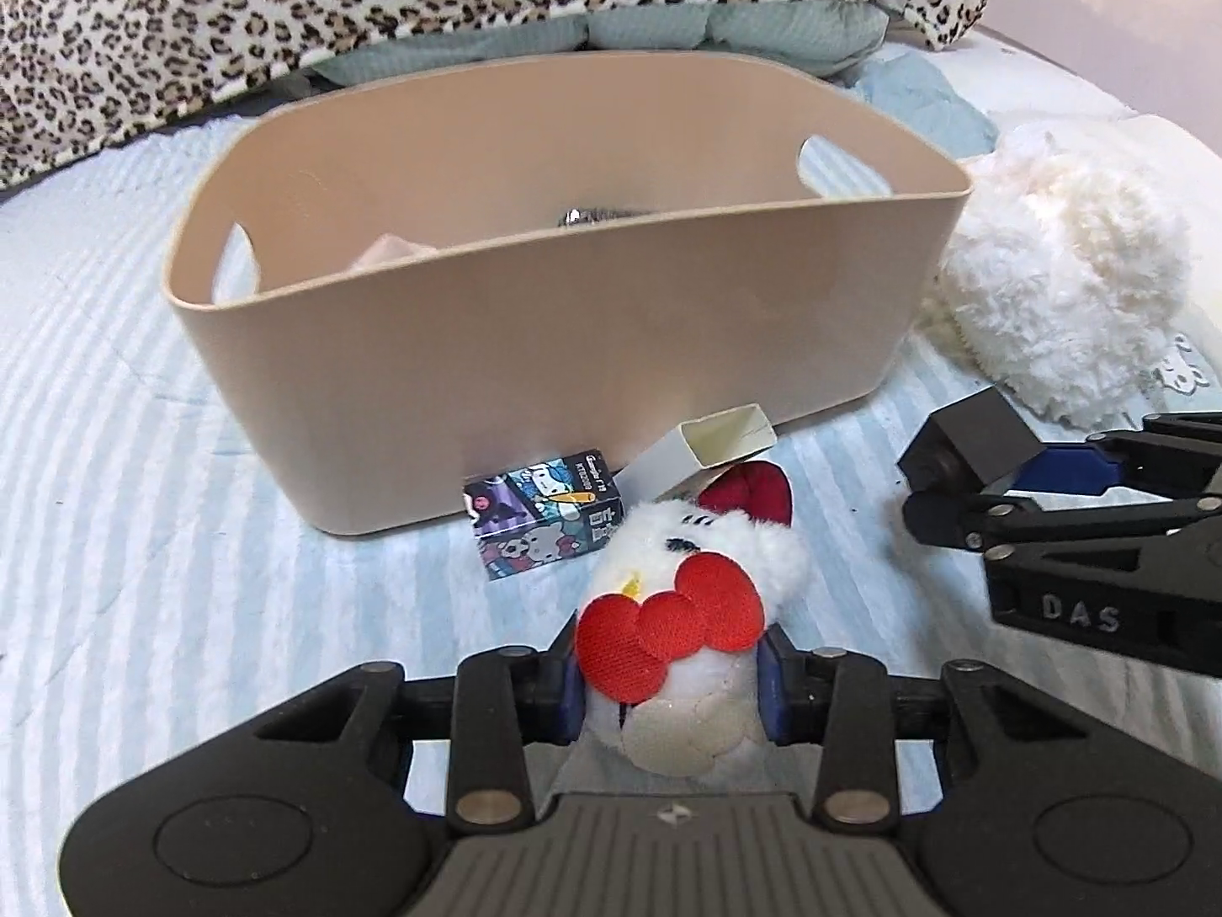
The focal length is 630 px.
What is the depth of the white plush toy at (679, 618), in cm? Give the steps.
True size: about 3.6 cm
Edge pixels: (583, 599), (760, 635)
Apparent size = sqrt((760 - 583)^2 + (635 - 599)^2) = 181 px
Depth = focal length * true size / apparent size = 630 * 3.6 / 181 = 12.5 cm
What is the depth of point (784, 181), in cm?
33.3
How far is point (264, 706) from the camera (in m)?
0.163
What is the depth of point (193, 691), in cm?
15.8
